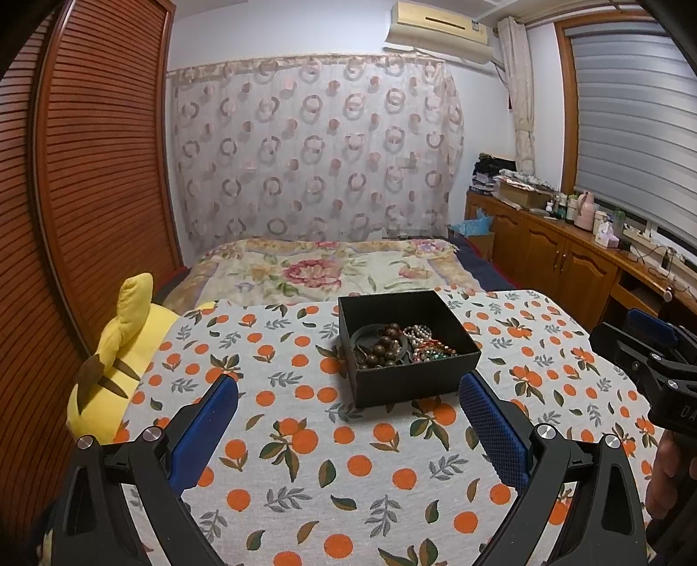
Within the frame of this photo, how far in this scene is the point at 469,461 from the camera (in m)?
0.192

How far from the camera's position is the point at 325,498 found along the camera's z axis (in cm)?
16.9

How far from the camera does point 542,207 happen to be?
1499mm

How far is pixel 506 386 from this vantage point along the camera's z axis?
0.884 feet

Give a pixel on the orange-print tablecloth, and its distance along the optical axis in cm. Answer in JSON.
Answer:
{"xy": [332, 463], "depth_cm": 20.0}

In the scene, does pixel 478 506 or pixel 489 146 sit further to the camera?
pixel 489 146

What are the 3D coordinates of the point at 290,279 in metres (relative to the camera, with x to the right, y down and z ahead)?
(-0.242, -0.014, 1.138)

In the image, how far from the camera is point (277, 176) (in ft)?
6.369

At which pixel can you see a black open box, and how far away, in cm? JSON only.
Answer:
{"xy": [417, 378], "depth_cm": 24.4}

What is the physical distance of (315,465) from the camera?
0.648 ft

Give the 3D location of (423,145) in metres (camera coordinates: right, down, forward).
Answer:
(0.590, -1.099, 1.942)

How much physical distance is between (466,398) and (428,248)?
4.730 ft

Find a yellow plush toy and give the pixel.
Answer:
(112, 365)

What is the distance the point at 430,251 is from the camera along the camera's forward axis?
1.439 metres

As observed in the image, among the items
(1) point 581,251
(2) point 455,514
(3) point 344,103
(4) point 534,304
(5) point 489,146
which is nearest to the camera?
(2) point 455,514

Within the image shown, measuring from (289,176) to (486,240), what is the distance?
1544 millimetres

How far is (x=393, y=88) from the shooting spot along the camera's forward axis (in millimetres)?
1724

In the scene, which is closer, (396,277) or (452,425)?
(452,425)

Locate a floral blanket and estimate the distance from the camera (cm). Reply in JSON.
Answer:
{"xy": [332, 270], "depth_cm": 121.3}

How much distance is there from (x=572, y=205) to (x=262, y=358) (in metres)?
1.991

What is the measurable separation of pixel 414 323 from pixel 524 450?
1.021 ft

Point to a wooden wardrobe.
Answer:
(81, 172)
